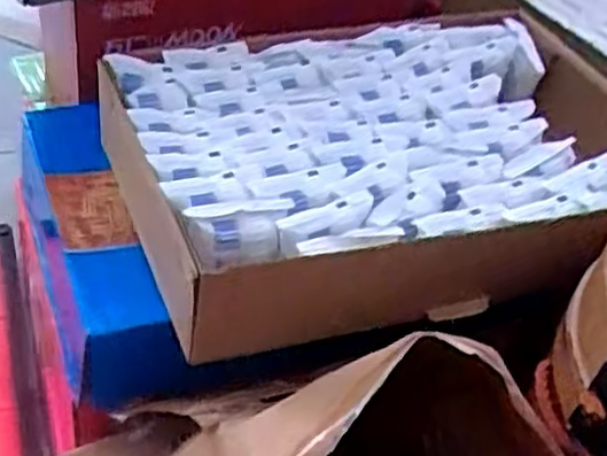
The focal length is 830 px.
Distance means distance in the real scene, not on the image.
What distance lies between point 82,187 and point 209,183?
183mm

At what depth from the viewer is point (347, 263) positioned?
0.60 m

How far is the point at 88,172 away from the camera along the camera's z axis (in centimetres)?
78.5

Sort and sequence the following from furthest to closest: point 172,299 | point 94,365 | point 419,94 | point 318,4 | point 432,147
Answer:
point 318,4, point 419,94, point 432,147, point 94,365, point 172,299

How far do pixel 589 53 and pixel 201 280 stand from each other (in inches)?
20.54

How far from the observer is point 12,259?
99.3cm

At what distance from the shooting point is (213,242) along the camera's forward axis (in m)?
0.60

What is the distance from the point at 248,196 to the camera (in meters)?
0.64

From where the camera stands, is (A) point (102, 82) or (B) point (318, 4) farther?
(B) point (318, 4)

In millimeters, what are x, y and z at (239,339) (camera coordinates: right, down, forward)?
(-48, 82, 608)

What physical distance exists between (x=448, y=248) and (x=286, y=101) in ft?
0.73

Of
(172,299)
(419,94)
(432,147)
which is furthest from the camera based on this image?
(419,94)

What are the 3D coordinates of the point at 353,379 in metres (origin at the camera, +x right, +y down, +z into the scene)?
(0.031, 0.094, 0.516)

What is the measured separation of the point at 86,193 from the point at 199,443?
0.948 feet

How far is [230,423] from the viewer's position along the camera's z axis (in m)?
0.58

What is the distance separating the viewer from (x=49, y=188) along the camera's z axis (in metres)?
0.77

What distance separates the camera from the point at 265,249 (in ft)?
1.99

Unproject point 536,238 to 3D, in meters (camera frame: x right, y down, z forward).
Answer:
(0.177, 0.009, 0.664)

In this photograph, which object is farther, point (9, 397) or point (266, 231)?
point (9, 397)

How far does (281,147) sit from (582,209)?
24.1 centimetres

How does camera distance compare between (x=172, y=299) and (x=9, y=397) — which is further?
(x=9, y=397)

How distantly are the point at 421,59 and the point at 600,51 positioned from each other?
177 mm

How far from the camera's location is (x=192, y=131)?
2.333ft
